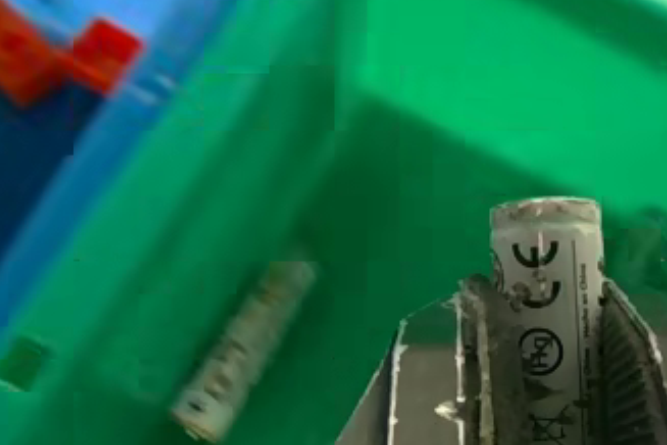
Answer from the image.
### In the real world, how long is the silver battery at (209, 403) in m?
about 0.047m

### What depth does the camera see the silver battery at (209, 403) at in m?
about 0.179m

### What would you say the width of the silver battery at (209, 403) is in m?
about 0.012m

